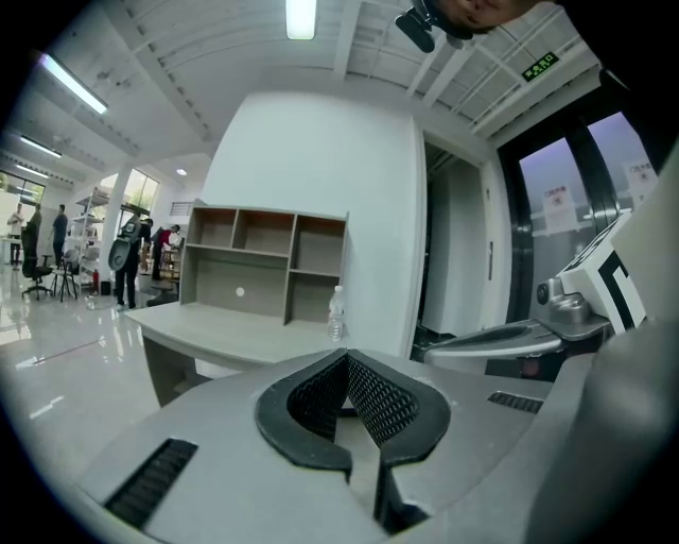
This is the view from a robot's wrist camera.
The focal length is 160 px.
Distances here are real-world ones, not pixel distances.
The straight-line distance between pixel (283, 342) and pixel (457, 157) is 258 centimetres.
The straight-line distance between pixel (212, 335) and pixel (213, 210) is 64 centimetres.
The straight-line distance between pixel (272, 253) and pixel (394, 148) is 101 centimetres.
